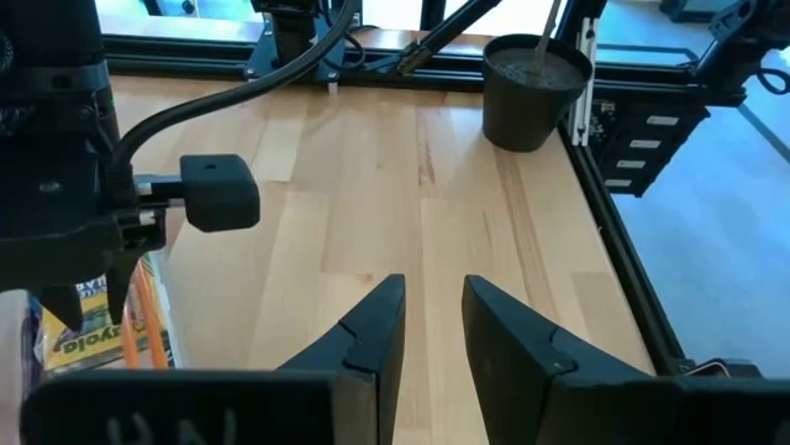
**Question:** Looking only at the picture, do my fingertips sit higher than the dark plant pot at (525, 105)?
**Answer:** no

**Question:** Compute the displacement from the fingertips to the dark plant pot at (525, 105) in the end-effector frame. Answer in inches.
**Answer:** right 4.9 in; up 1.2 in; forward 13.7 in

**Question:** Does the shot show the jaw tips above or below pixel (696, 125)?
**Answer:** below

